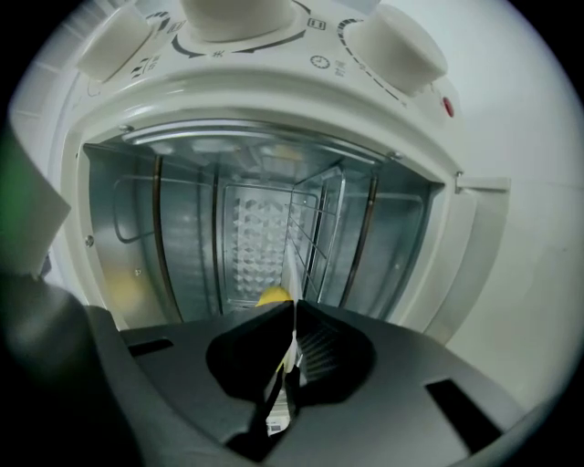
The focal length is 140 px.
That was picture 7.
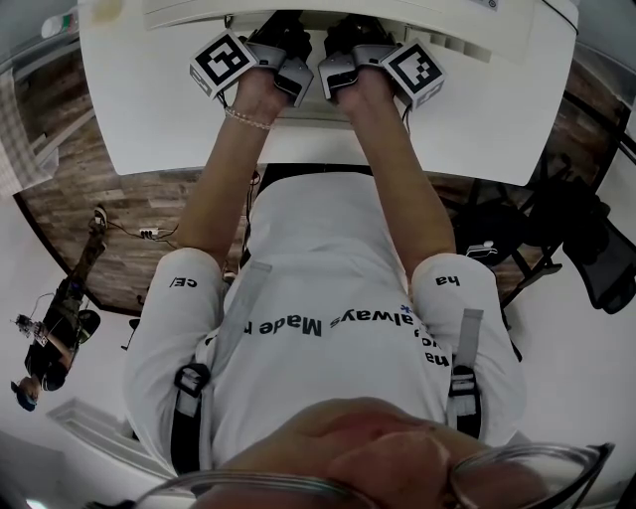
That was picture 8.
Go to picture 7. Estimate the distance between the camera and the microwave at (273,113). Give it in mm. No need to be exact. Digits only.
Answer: 37
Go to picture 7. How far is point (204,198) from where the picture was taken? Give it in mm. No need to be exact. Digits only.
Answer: 198
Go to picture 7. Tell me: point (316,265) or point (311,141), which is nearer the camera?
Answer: point (311,141)
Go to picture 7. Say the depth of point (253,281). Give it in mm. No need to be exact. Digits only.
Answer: 308
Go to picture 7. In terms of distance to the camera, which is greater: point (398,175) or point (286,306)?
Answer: point (286,306)
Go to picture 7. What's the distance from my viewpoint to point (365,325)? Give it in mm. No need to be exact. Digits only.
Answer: 61
